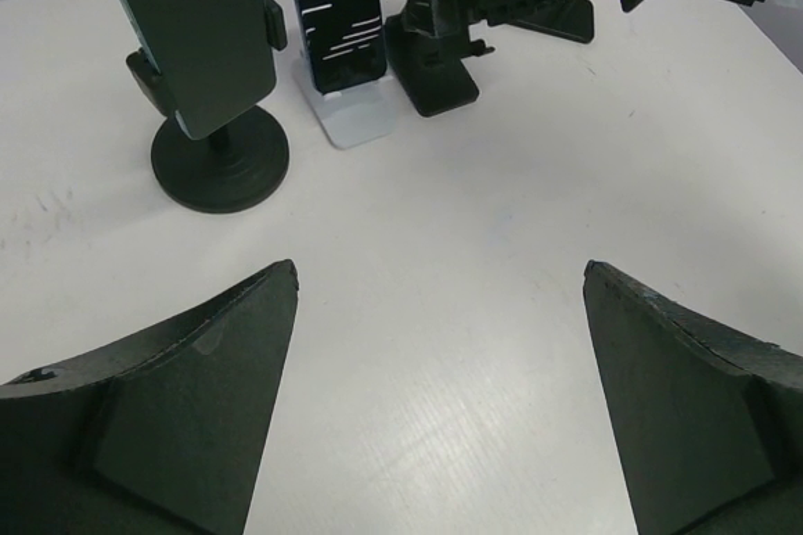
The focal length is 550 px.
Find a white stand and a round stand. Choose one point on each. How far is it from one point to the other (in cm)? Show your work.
White stand: pixel (355, 115), depth ≈ 51.7 cm
Round stand: pixel (223, 173), depth ≈ 45.1 cm
Gap across the image ≈ 11.5 cm
Depth gap = 51.7 - 45.1 = 6.6 cm
Straight-line distance = √(gap across the image² + depth gap²) = √(11.5² + 6.6²) = 13.3 cm
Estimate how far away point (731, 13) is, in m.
0.730
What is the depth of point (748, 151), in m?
0.617
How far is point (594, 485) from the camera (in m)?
0.417
